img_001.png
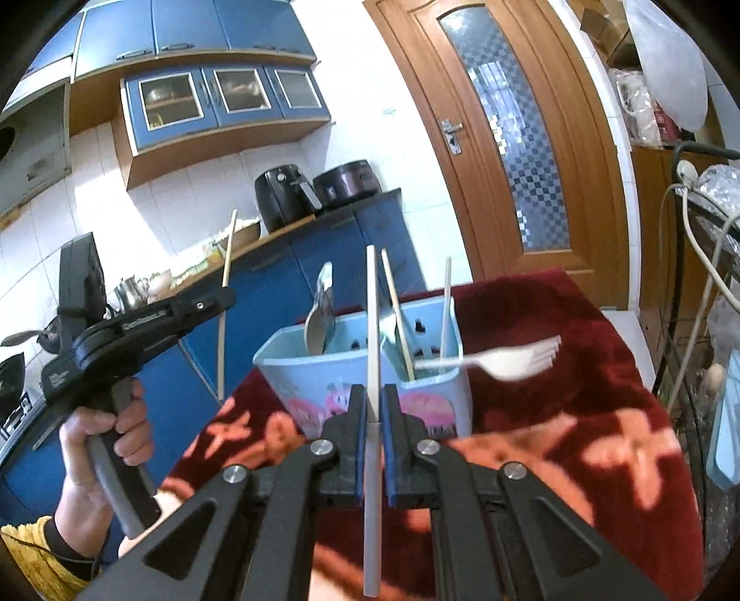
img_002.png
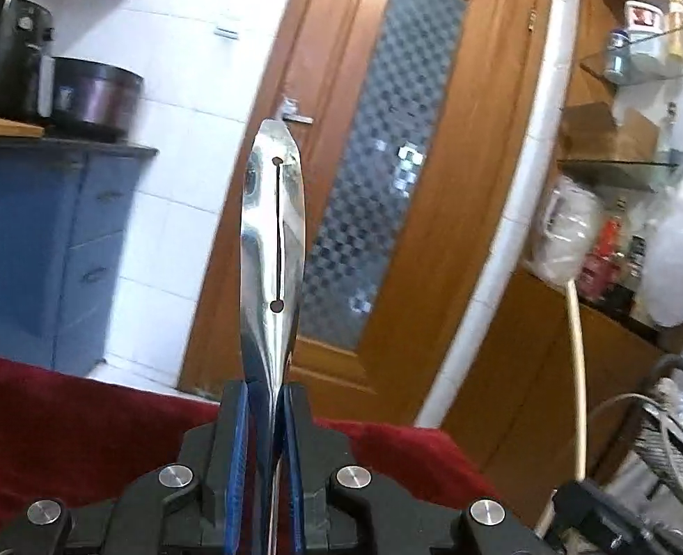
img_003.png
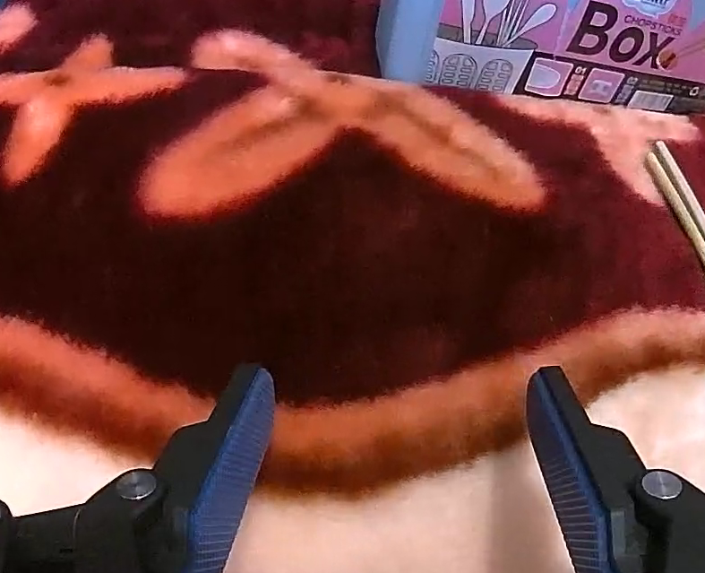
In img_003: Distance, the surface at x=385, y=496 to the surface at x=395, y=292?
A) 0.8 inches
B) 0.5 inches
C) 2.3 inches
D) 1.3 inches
C
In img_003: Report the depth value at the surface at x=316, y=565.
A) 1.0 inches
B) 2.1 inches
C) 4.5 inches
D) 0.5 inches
C
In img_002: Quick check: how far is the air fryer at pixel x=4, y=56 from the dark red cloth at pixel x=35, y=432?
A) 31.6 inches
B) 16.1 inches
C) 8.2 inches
A
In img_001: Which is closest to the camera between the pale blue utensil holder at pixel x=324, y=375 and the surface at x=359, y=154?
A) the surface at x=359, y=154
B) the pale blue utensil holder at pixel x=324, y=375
B
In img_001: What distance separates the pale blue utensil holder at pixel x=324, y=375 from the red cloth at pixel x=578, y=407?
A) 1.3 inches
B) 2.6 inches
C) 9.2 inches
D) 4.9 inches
C
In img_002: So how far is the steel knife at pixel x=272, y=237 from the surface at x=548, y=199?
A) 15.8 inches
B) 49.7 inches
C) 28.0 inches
B
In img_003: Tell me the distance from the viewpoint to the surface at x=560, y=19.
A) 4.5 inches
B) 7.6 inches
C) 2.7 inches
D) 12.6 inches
B
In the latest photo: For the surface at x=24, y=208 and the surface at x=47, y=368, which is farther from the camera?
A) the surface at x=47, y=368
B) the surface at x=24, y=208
B
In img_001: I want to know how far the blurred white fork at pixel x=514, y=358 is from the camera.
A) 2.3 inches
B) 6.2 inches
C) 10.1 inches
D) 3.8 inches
B
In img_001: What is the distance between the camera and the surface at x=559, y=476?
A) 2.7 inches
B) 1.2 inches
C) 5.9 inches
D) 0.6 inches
C
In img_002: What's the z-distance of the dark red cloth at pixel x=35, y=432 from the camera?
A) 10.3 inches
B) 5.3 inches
A
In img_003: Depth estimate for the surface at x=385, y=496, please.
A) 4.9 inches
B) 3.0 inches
A
